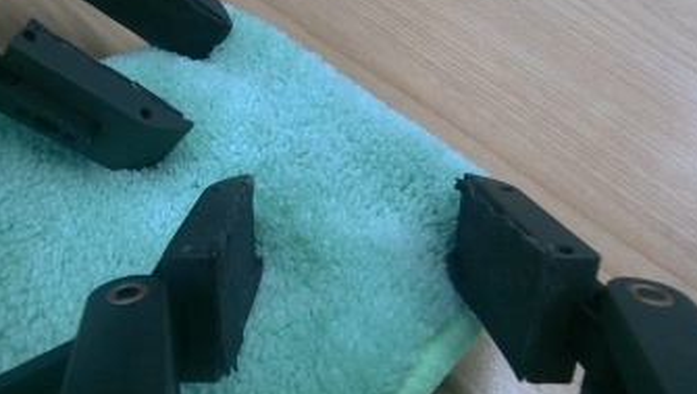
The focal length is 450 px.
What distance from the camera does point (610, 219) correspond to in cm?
12.7

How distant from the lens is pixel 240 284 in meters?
0.076

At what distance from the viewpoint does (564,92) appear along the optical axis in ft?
0.497

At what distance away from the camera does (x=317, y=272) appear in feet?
0.290

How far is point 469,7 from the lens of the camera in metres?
0.175

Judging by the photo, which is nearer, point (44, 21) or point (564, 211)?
point (564, 211)

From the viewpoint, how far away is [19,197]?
0.297 ft

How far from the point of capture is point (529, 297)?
0.231ft

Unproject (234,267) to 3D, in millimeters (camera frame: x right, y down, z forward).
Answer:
(-19, 11, 73)

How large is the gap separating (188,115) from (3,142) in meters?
0.041

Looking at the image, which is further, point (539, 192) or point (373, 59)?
point (373, 59)

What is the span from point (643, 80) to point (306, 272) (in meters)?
0.137

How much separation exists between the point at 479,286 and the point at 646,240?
6.7 centimetres

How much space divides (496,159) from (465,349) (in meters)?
0.067

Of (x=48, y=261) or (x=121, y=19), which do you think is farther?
(x=121, y=19)

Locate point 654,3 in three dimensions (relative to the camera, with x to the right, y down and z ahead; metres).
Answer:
(0.117, -0.074, 0.178)

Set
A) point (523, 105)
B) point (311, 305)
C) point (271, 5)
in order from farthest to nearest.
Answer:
point (271, 5)
point (523, 105)
point (311, 305)

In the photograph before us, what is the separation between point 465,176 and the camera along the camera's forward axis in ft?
0.301

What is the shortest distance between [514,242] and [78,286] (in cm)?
8.1

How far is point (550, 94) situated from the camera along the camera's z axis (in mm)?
151

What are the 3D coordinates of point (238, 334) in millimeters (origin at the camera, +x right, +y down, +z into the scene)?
(-18, 23, 74)

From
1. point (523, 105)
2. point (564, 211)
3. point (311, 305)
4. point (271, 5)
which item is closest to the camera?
point (311, 305)

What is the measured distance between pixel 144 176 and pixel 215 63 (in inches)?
1.87
